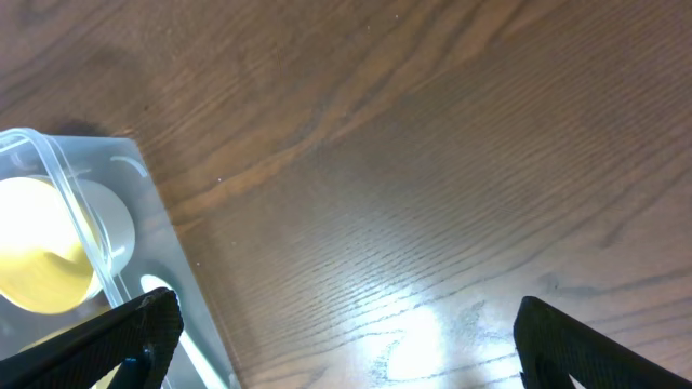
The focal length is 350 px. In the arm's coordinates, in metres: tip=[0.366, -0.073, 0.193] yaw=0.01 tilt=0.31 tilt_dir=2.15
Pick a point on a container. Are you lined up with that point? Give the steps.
Container: at (90, 169)
Spot straight below the gripper: (385, 195)
Offset right in the picture: about -0.241 m
Offset up in the picture: about 0.020 m
Picture right, in the arm's axes = (cos(yaw), sin(yaw)) = (cos(0.01), sin(0.01)) = (1.000, 0.010)
Picture up, in the arm's axes = (-sin(yaw), cos(yaw)) = (-0.010, 1.000)
Move = offset right * picture right + offset up * picture up = -0.241 * (1.000, 0.010) + 0.020 * (-0.010, 1.000) = (-0.241, 0.018) m
Target = tip + move = (0.366, -0.073) + (-0.241, 0.018) = (0.125, -0.055) m
Length of the move = sqrt((-0.241)^2 + 0.018^2) = 0.242 m
Lined up (within 0.02 m)? 0.242 >= 0.02, so no
